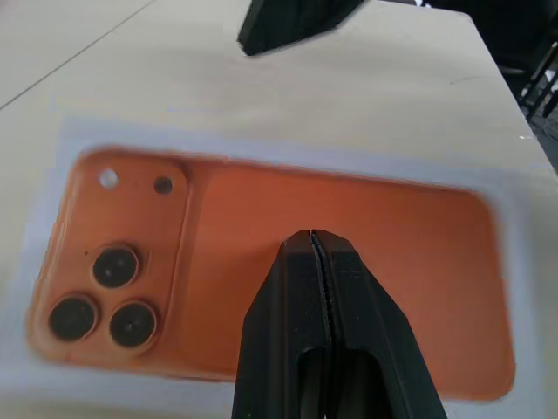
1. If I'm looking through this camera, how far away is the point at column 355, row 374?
2.3 inches
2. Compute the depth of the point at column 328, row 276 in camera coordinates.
2.8 inches
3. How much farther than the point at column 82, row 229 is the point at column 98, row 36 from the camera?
8.3 inches
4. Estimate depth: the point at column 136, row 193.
4.0 inches
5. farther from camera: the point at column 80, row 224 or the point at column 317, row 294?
The point at column 80, row 224
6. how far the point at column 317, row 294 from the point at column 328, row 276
0.2 inches
